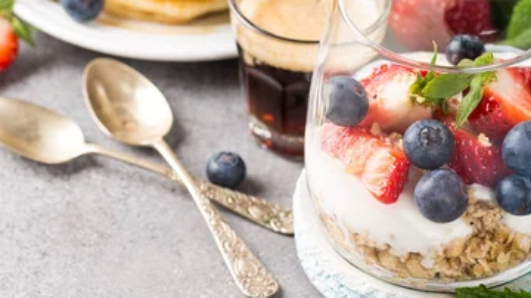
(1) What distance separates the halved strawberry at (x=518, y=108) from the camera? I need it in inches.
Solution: 22.2
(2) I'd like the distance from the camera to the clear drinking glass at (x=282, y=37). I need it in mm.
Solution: 645
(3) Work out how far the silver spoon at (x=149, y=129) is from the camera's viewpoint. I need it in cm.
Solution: 67.4
